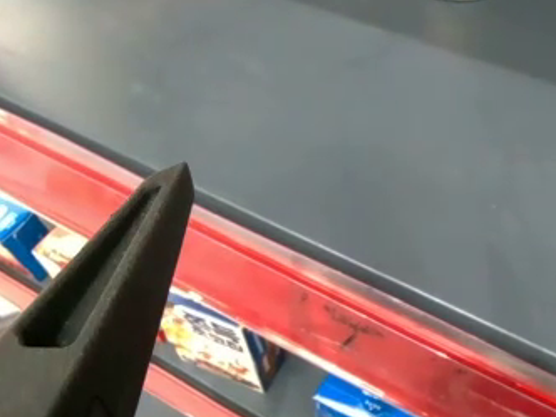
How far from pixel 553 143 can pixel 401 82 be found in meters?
0.086

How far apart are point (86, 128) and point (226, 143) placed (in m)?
0.069

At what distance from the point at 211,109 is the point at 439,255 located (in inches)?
5.37

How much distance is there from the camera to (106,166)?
0.892ft

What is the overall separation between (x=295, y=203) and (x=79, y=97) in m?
0.130

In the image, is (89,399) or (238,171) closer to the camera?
(89,399)

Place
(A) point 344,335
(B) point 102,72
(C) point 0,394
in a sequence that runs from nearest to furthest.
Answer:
(C) point 0,394, (A) point 344,335, (B) point 102,72

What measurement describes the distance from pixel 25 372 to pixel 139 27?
0.284 m

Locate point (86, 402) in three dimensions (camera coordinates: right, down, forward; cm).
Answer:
(-2.5, 2.6, 8.0)

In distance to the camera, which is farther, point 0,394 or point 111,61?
point 111,61

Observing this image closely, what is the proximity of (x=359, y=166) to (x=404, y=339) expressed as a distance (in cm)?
8.5

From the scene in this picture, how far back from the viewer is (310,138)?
10.60 inches

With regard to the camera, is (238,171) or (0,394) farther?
(238,171)

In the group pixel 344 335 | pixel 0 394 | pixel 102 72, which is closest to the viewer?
pixel 0 394

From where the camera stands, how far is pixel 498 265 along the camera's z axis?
0.721 ft

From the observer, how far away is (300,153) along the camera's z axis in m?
0.264

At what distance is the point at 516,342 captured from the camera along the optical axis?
20.1cm

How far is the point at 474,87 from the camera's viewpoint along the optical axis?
28.3 centimetres

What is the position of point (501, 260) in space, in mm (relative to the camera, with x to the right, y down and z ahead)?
(95, 22, 221)

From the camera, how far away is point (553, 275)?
0.703 ft

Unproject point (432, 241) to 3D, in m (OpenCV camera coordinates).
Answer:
(0.067, 0.014, 0.229)

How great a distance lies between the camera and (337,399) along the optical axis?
479mm

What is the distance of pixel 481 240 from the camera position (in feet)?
0.746
